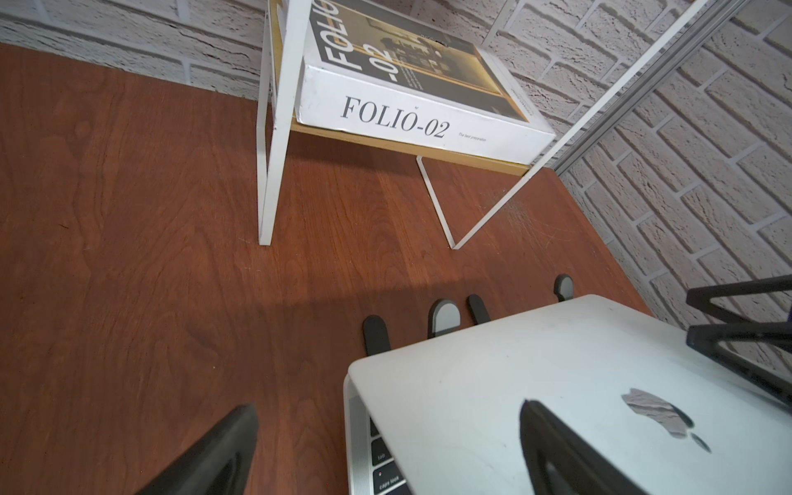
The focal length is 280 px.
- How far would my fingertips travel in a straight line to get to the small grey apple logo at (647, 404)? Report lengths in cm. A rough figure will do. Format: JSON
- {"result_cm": 17}
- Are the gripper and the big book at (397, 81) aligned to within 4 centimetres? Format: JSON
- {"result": false}
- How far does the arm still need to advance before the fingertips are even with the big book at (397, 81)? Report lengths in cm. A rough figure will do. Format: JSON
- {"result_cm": 19}
